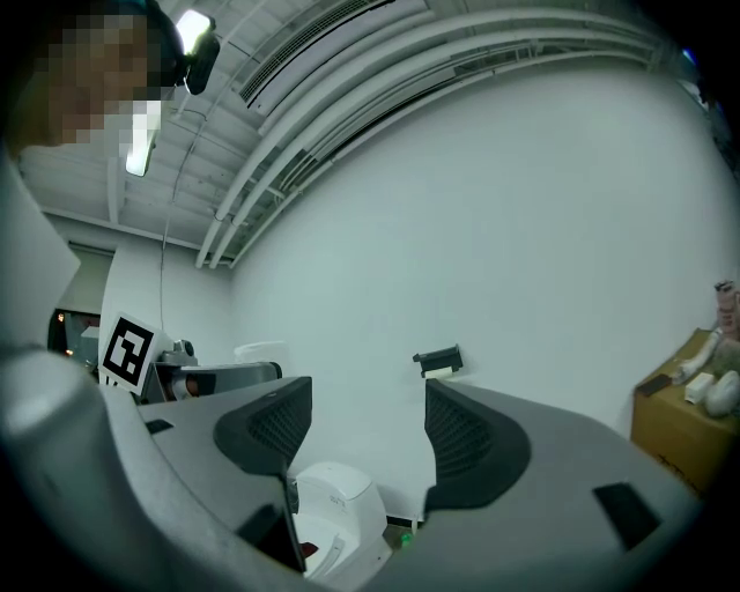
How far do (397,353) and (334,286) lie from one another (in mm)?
551

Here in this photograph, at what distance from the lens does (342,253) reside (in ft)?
3.54

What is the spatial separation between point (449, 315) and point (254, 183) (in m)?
1.77

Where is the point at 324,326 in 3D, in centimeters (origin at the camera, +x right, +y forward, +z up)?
(-29.4, 106.9, -21.7)

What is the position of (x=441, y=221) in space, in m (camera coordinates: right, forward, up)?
(0.347, 0.795, 0.351)

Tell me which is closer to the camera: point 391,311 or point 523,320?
point 523,320

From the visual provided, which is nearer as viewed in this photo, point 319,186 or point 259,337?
point 319,186

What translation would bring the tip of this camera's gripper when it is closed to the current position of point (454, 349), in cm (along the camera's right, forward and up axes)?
(32.2, 49.3, -16.3)

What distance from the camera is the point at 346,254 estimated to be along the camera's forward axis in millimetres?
1063

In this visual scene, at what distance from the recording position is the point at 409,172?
92.4 centimetres

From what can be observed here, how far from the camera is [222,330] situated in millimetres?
1814

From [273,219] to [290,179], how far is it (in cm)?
43.9

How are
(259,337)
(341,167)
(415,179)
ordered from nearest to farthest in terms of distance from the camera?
(415,179), (341,167), (259,337)

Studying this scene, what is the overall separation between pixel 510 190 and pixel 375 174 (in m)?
0.83

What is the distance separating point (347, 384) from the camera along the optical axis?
0.92 meters

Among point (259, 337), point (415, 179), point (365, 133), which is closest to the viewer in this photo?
point (415, 179)

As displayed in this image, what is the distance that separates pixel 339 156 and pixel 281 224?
0.86 metres

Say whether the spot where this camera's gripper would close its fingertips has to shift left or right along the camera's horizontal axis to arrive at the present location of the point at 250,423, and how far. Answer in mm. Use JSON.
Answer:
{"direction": "left", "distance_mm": 35}

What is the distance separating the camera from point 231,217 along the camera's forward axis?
4.807 ft

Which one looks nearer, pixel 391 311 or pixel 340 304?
pixel 391 311

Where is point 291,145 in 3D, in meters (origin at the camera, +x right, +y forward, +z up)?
(-0.581, 0.994, 1.083)

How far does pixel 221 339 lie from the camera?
1.75 meters

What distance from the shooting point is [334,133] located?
1.07 meters

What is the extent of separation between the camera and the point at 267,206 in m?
1.89

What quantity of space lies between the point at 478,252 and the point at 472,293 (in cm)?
18.4

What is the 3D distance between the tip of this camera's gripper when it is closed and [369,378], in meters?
0.85

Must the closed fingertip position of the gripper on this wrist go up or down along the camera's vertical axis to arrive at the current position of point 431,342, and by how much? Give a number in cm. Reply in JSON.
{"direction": "down", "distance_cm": 17.2}
